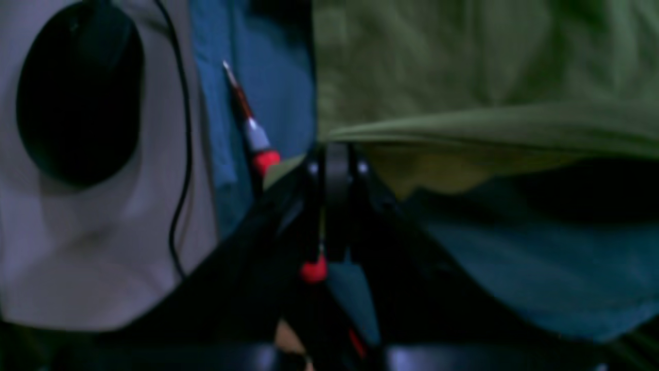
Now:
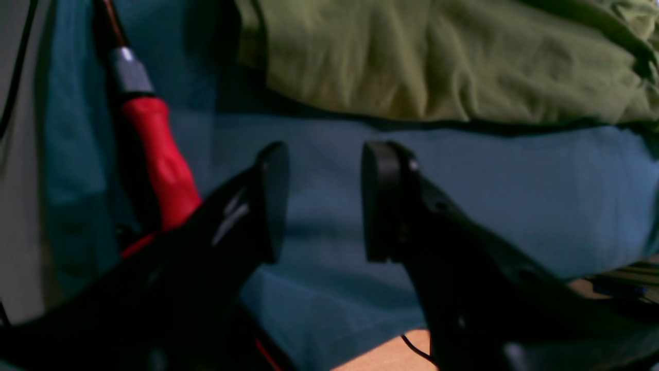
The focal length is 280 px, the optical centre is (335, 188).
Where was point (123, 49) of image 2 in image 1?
[250, 119]
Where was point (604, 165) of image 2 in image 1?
out of view
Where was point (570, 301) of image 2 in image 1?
on the gripper
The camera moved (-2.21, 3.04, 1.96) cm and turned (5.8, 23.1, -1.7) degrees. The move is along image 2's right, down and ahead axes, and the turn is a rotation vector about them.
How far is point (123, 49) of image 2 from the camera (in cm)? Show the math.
In image 1: (250, 119)
Lens distortion: small
Corrected for the turn = (250, 119) rotated by (-5.8, -23.1, 1.7) degrees = (107, 131)
Parallax in y = 131 - 49 = 82 px
Pixels from centre = 131 - 188 = -57 px
Depth = (focal length * move down - pixels from centre * move ahead) / parallax = (280 * 3.04 - (-57) * 1.96) / 82 = (851.2 - (-111.72)) / 82 = 962.92 / 82 = 11.7 cm
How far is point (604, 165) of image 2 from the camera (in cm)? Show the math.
In image 1: out of view, so can't triangulate
Estimated depth: about 27.9 cm
